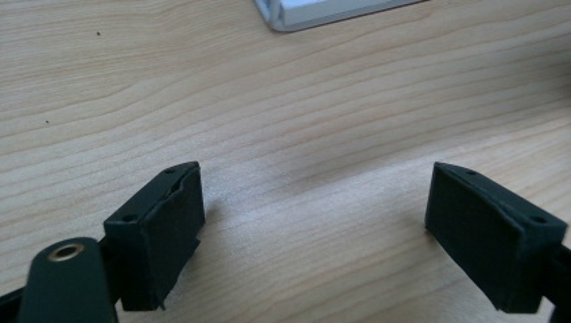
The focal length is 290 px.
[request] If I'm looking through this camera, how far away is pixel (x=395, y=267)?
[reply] roughly 9.7 cm
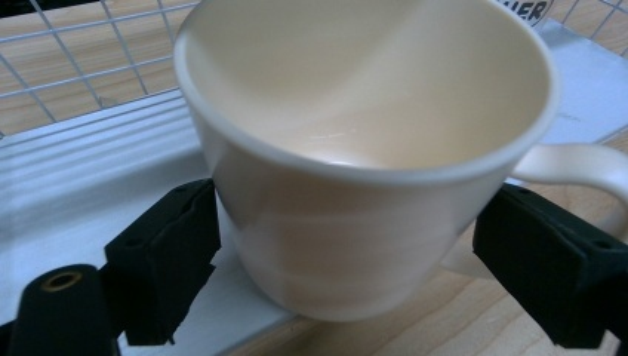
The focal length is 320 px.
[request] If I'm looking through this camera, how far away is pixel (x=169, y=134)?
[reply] roughly 17.6 cm
